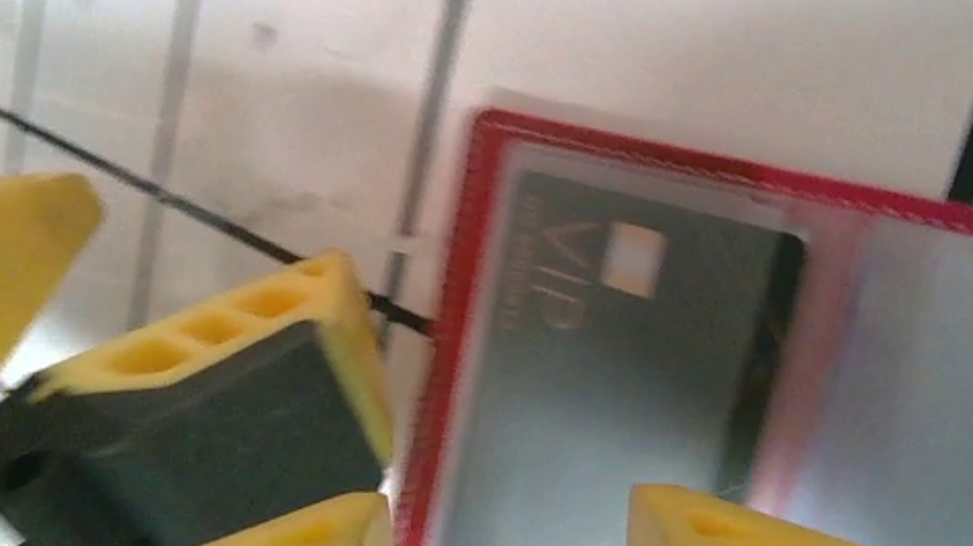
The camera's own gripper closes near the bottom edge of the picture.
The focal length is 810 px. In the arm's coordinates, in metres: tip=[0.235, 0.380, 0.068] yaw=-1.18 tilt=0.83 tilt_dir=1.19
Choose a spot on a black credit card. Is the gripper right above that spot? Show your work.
Black credit card: at (644, 328)
Where the gripper would land: (694, 460)
Offset right in the picture ≈ -0.008 m
Offset up in the picture ≈ 0.022 m
Picture right, in the arm's axes = (cos(yaw), sin(yaw)) = (cos(-1.18), sin(-1.18)) = (0.381, -0.925)
Picture up, in the arm's axes = (-sin(yaw), cos(yaw)) = (0.925, 0.381)
Move = offset right * picture right + offset up * picture up = -0.008 * (0.381, -0.925) + 0.022 * (0.925, 0.381) = (0.017, 0.016) m
Goal = tip + move = (0.235, 0.380) + (0.017, 0.016) = (0.252, 0.396) m
Distance to move = sqrt(0.017^2 + 0.016^2) = 0.023 m
Lined up (within 0.02 m)? 0.023 >= 0.02, so no
